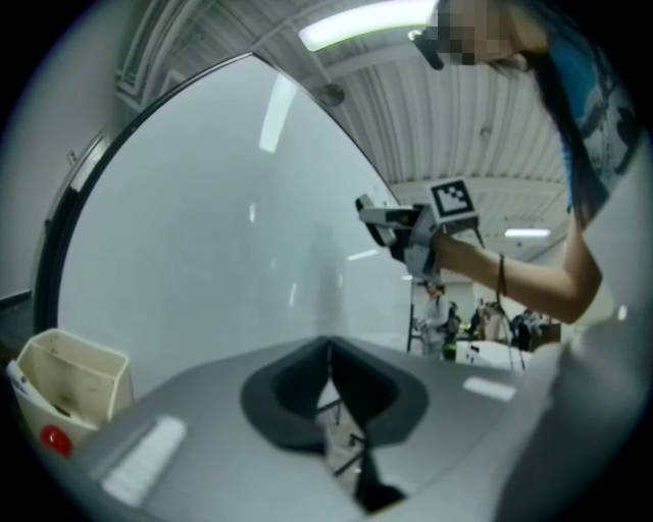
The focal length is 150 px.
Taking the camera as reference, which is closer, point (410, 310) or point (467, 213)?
point (467, 213)

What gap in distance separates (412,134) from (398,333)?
1.97 m

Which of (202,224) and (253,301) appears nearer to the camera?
(202,224)

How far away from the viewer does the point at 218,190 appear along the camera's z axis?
7.71 inches

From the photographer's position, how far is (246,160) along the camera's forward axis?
22.9 cm

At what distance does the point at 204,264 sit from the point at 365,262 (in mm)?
422

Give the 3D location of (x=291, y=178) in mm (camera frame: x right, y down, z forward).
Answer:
(-76, -173, 299)

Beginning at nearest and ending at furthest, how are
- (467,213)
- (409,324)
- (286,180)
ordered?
(467,213) < (286,180) < (409,324)

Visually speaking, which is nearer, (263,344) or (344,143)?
(263,344)

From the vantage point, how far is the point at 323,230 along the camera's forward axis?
1.169ft

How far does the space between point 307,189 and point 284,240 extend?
141 millimetres

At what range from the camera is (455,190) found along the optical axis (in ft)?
0.57

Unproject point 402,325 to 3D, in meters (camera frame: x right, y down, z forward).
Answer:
(0.399, 0.349, 0.735)

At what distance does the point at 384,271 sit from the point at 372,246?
0.12 meters

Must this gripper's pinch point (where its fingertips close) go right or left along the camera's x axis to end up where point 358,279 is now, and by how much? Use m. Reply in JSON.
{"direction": "right", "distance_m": 0.084}

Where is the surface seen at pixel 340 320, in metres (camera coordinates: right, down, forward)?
(0.032, 0.151, 0.368)

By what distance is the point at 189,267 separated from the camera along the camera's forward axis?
6.42 inches

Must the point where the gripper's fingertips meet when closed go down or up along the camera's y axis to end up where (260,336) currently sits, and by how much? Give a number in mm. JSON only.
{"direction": "down", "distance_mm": 72}

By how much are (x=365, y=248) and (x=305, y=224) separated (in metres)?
0.25

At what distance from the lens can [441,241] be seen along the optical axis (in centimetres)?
21.0

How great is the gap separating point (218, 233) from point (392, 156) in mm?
2176

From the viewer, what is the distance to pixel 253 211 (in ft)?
0.78

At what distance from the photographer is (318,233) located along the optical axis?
343 millimetres

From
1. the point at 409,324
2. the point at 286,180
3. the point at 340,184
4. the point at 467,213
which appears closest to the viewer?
the point at 467,213

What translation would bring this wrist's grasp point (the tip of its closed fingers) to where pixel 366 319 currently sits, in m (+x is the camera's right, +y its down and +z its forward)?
(0.117, 0.135, 0.352)

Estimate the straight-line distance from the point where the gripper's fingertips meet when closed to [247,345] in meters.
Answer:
0.18

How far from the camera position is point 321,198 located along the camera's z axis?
36.4cm
